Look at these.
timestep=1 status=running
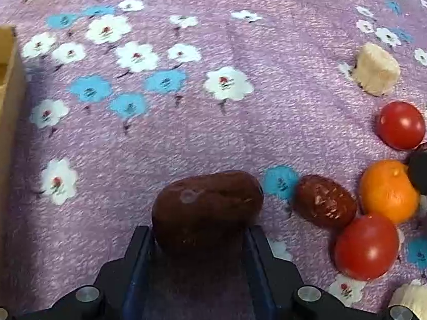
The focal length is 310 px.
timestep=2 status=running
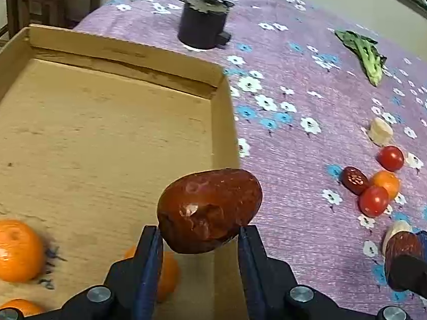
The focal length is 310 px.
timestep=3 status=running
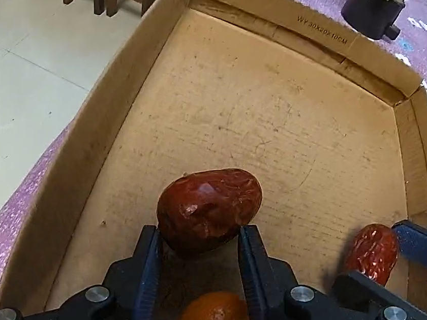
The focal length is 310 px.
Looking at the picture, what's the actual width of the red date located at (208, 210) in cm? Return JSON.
{"value_cm": 2.9}
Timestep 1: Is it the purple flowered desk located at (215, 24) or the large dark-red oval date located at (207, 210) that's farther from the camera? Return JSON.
{"value": "purple flowered desk"}
